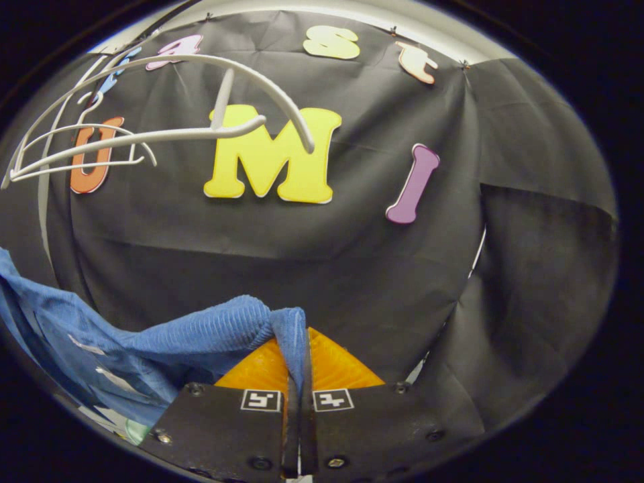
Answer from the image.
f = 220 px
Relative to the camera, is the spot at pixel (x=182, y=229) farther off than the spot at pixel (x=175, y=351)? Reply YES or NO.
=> YES
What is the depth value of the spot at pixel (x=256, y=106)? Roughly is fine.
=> Looking through the camera, the spot at pixel (x=256, y=106) is about 45 cm away.
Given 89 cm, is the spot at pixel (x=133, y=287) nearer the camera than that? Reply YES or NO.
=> YES
